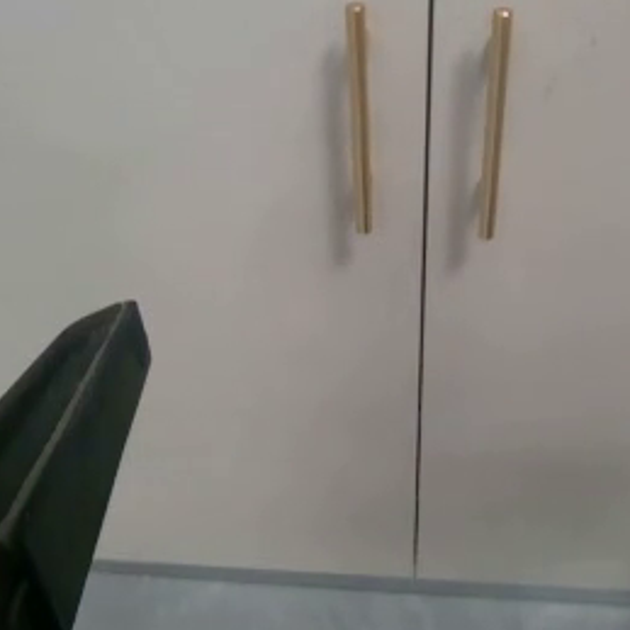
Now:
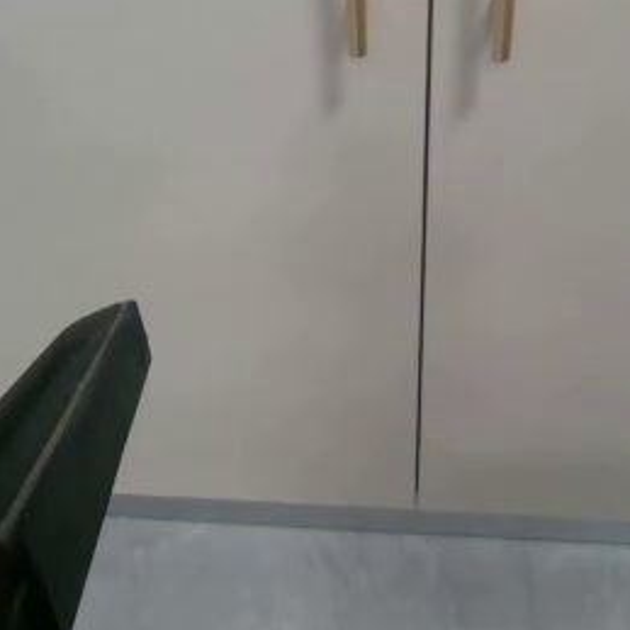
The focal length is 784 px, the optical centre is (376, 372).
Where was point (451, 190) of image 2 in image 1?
[444, 326]
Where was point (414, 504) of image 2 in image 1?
[412, 573]
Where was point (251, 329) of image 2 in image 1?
[267, 431]
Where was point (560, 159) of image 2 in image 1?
[540, 303]
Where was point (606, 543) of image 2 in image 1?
[590, 601]
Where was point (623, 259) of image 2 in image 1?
[597, 380]
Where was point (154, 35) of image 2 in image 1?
[187, 204]
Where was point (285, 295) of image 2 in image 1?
[298, 405]
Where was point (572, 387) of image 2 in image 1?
[554, 481]
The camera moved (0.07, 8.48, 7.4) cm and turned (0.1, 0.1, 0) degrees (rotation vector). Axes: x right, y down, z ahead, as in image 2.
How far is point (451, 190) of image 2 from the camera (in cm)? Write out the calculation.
Match in image 1: (444, 326)
Lens distortion: small
Corrected for the turn = (444, 326) rotated by (-0.1, -0.1, 0) degrees = (443, 327)
Parallax in y = 327 − 190 = 137 px
Pixels from centre = 327 − 372 = -45 px
Depth = (focal length × move down − pixels from centre × move ahead) / parallax = (784 × 8.48 − (-45) × 7.4) / 137 = (6648.32 − (-333)) / 137 = 6981.32 / 137 = 51.0 cm
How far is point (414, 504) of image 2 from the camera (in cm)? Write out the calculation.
Match in image 1: (412, 573)
Lens distortion: small
Corrected for the turn = (412, 573) rotated by (-0.1, -0.1, 0) degrees = (411, 574)
Parallax in y = 574 − 504 = 70 px
Pixels from centre = 574 − 372 = 202 px
Depth = (focal length × move down − pixels from centre × move ahead) / parallax = (784 × 8.48 − 202 × 7.4) / 70 = (6648.32 − 1494.8) / 70 = 5153.52 / 70 = 73.6 cm
